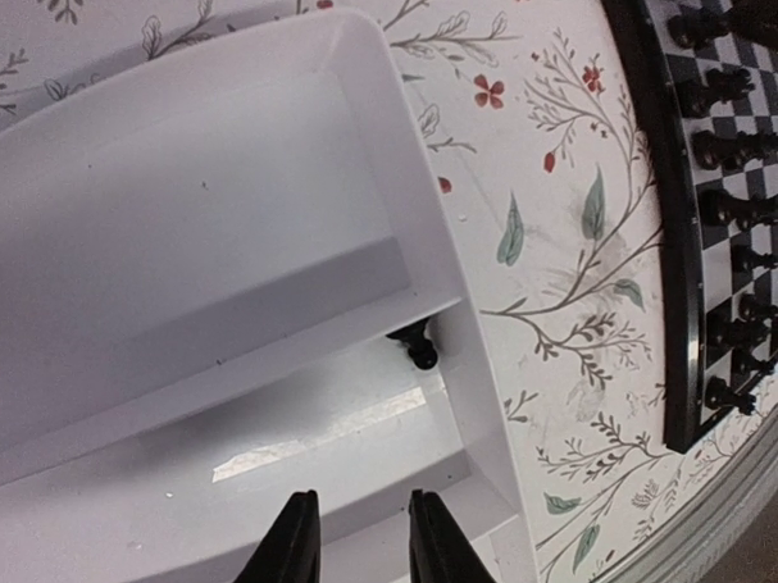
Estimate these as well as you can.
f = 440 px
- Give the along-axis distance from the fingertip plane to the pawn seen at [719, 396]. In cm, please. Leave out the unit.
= 6.9
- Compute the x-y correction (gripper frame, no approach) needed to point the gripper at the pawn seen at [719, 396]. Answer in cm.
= 18.5 to the right; 3.8 down
